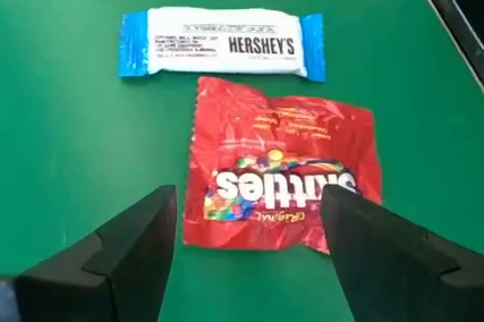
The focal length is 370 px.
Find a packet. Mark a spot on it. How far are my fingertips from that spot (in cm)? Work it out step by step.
Where the fingertips would meet: at (254, 203), depth: about 11.0 cm
Packet: at (279, 146), depth: about 14.9 cm
Ahead = object depth - fingertip depth = 14.9 - 11.0 = 3.9 cm
Right of the fingertips: about 1.4 cm
Down from the fingertips: about -1.6 cm
Distance = sqrt(ahead^2 + right^2 + down^2) = sqrt(3.9^2 + 1.4^2 + (-1.6)^2) = 4.4 cm
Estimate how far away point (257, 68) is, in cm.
16.5
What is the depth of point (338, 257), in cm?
9.4
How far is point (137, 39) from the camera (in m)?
0.161
